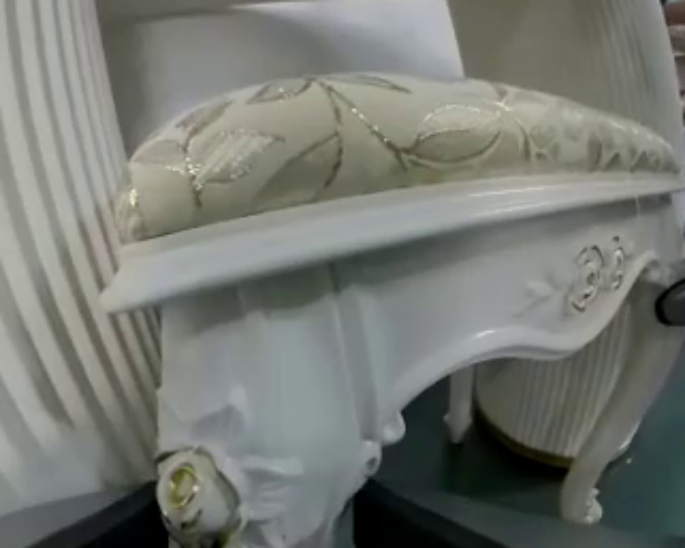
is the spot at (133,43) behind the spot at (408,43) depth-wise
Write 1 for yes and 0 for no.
0

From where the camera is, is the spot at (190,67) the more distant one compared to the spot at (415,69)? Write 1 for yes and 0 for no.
0

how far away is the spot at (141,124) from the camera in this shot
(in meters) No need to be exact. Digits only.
0.42

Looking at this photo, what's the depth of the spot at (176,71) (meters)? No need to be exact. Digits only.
0.44

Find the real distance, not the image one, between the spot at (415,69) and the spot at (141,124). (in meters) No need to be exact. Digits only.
0.52

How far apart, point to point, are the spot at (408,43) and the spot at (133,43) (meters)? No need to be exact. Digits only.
0.50

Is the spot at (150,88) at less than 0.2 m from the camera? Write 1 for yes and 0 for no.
0

